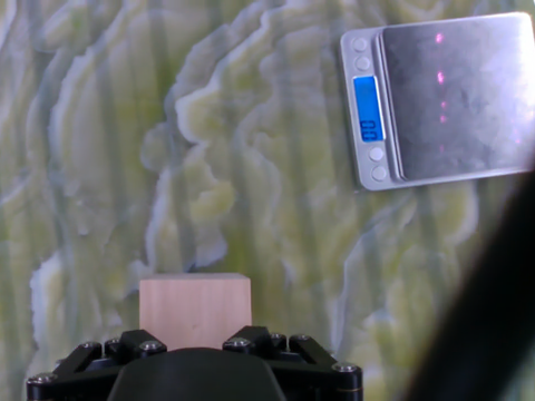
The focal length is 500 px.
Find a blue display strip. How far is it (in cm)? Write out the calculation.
Location: (366, 82)
Opposite edges: (364, 77), (373, 140)
Size in the image = √((373 − 364)² + (140 − 77)²) = 64 px
Physical size ≈ 4.2 cm
Distance = focal length × physical size ÷ size in the image = 500 × 4.2 ÷ 64 = 32.8 cm
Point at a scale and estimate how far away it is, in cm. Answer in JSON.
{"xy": [445, 82], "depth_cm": 32.7}
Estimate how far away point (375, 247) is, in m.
0.335
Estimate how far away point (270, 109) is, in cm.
33.8
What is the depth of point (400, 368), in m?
0.331
